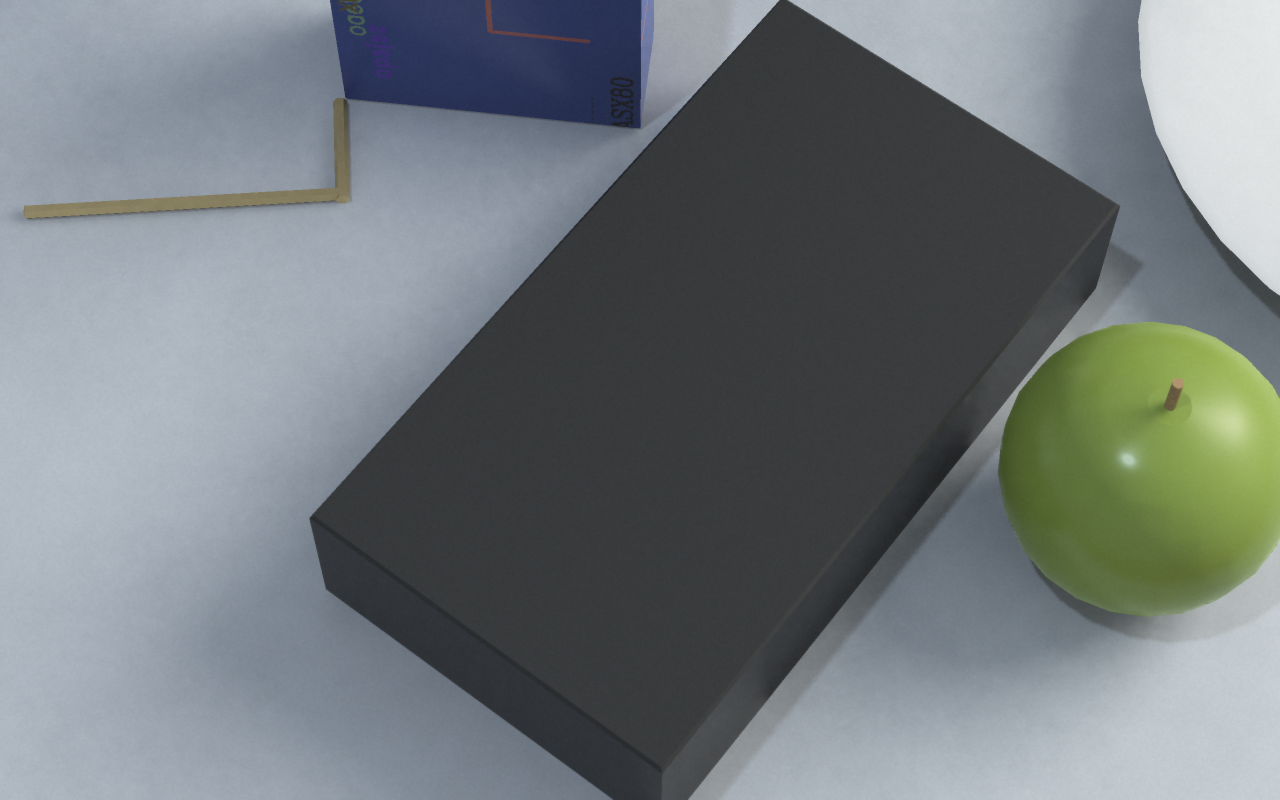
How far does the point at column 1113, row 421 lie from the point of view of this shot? About 59.7 cm.
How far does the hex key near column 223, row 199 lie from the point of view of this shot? About 68.6 cm.
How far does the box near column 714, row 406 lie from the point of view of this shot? About 61.9 cm.
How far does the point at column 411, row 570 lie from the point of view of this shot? About 60.1 cm.
